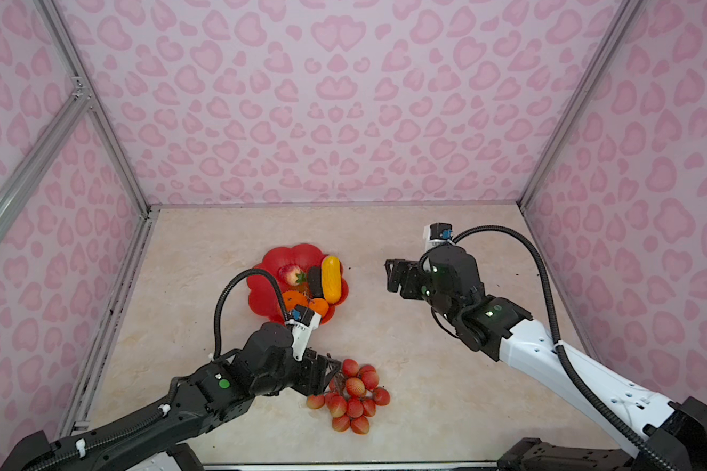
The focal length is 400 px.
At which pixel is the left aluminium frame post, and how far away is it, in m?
(81, 81), 0.922 m
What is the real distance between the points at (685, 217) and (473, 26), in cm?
56.6
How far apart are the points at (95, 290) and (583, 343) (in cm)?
123.7
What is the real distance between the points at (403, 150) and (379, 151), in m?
0.067
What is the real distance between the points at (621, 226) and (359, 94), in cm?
68.0
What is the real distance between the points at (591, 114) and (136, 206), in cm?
127.4
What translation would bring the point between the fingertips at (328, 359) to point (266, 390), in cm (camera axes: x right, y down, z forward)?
-10.5, 0.7, -14.0
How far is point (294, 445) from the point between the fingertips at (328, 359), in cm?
19.2
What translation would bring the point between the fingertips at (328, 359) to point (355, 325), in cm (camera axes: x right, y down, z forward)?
7.5, -2.7, 19.0
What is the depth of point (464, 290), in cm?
59.8
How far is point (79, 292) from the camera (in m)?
0.957
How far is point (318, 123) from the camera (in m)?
1.059
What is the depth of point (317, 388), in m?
0.695
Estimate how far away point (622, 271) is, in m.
0.903
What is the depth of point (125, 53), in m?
0.910
